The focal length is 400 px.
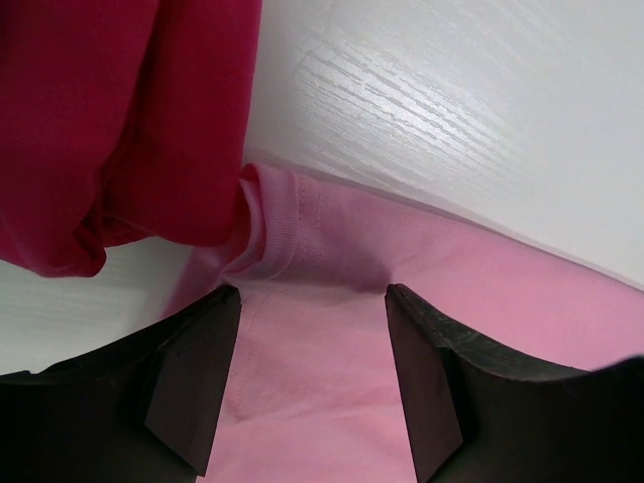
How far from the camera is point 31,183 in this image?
82 mm

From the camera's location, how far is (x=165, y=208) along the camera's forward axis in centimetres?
10.2

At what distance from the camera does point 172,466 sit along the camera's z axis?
0.089 metres

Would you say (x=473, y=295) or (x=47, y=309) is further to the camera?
(x=473, y=295)

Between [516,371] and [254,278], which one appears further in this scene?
[254,278]

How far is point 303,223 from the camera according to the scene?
0.427 ft

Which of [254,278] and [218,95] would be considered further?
[254,278]

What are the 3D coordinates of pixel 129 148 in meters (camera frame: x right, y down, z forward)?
(-0.047, -0.023, 0.097)

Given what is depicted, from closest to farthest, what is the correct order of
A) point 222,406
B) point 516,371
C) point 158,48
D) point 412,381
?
point 516,371
point 158,48
point 412,381
point 222,406

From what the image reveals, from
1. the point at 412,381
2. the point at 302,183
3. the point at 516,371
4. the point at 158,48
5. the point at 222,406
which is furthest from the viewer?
the point at 222,406

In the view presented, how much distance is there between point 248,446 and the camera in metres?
0.185

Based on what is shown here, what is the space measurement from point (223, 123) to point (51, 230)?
46 millimetres

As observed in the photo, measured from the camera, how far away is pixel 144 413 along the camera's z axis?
76mm

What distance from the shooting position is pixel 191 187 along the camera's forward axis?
102 mm

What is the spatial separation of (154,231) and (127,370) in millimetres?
45

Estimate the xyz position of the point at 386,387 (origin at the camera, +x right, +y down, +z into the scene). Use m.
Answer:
(0.031, 0.071, 0.191)

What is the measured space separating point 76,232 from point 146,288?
50 millimetres

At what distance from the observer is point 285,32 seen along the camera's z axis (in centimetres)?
10.8

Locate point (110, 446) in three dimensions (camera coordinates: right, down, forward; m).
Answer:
(-0.035, 0.034, 0.065)

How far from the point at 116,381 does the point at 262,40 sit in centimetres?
9.0

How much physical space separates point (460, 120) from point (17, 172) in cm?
12.7

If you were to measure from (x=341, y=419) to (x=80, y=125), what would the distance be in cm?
17.3

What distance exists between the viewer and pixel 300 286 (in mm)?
145
